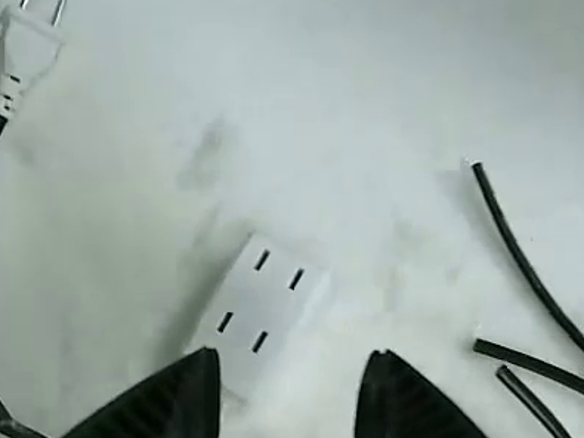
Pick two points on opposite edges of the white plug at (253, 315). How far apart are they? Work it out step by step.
True size ≈ 2.8 cm
Edge pixels: (217, 291), (288, 338)
Apparent size = √((288 − 217)² + (338 − 291)²) = 85 px
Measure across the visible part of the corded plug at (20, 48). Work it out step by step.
True size ≈ 2.1 cm
Edge pixels: (1, 46), (57, 52)
Apparent size = √((57 − 1)² + (52 − 46)²) = 56 px
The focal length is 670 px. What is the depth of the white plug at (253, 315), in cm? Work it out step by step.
Distance from the camera = focal length × true size / apparent size = 670 × 2.8 / 85 = 22.1 cm
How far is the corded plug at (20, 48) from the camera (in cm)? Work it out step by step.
Distance from the camera = focal length × true size / apparent size = 670 × 2.1 / 56 = 25.1 cm
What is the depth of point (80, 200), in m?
0.249
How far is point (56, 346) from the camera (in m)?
0.232
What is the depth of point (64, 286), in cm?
23.8
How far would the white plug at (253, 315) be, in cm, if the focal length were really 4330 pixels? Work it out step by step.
Distance from the camera = focal length × true size / apparent size = 4330 × 2.8 / 85 = 142.6 cm
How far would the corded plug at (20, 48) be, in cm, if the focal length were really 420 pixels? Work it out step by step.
Distance from the camera = focal length × true size / apparent size = 420 × 2.1 / 56 = 15.8 cm
